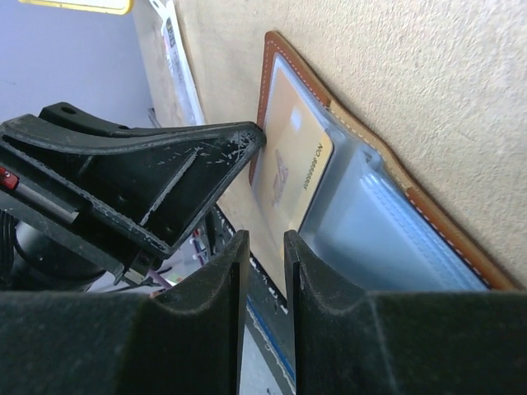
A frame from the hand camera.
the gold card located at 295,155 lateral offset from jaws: 1.3 cm right
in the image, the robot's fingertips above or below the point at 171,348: above
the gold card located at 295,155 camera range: 14.4 cm
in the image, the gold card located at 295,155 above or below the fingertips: above
